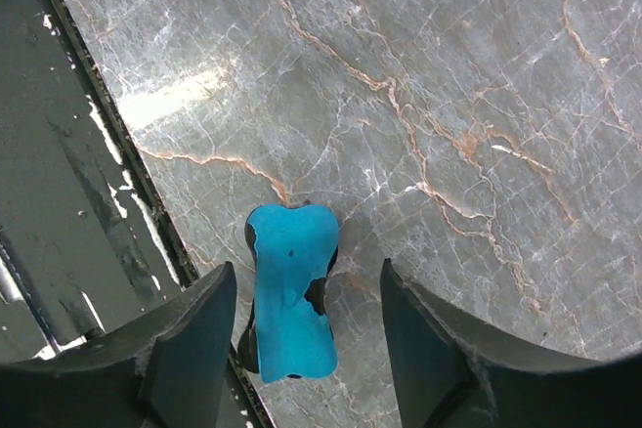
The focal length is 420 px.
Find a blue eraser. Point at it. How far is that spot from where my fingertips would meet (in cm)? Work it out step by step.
Where the fingertips would meet: at (308, 273), depth ≈ 15.0 cm
Blue eraser: at (293, 286), depth ≈ 16.6 cm
Ahead = object depth - fingertip depth = 16.6 - 15.0 = 1.6 cm
Right of the fingertips ≈ -0.6 cm
Down from the fingertips ≈ 0.7 cm
Distance = √(ahead² + right² + down²) = √(1.6² + (-0.6)² + 0.7²) = 1.8 cm
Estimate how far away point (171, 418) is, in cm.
8.2
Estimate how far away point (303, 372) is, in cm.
17.0
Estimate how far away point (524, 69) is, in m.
0.192
